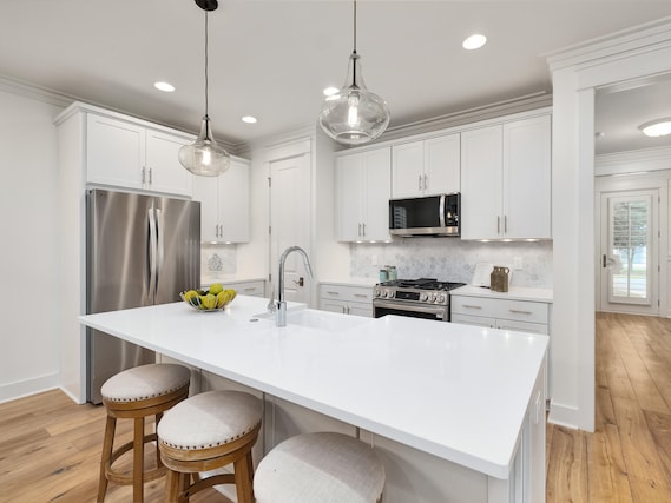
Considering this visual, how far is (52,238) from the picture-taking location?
3.13 m

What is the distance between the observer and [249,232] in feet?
14.6

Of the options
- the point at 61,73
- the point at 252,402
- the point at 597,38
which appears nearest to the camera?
the point at 252,402

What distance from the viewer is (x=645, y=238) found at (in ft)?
18.3

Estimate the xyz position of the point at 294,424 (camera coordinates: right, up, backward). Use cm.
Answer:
(-17, -72, -142)

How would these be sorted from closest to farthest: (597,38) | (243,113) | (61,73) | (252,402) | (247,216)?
(252,402), (597,38), (61,73), (243,113), (247,216)

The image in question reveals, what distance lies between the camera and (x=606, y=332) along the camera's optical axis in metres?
4.75

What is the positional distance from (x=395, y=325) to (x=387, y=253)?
2.41 metres

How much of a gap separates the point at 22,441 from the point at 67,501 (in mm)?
915

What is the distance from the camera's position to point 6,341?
292 centimetres

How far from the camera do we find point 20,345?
2991 millimetres

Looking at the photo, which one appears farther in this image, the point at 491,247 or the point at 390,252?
the point at 390,252

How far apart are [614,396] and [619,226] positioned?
434 cm

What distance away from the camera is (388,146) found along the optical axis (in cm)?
364

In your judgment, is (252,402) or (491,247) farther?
(491,247)

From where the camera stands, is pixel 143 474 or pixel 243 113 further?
pixel 243 113

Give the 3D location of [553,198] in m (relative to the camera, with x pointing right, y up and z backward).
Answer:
(1.58, 0.38, -2.40)

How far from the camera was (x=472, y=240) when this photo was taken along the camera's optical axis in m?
3.44

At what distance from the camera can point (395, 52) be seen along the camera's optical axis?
2.38 metres

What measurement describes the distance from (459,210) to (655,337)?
3740 mm

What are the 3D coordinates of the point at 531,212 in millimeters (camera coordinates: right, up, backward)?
(1661, 329, -2822)

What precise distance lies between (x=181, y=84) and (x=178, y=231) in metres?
1.29

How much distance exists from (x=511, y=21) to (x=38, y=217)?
3.95m
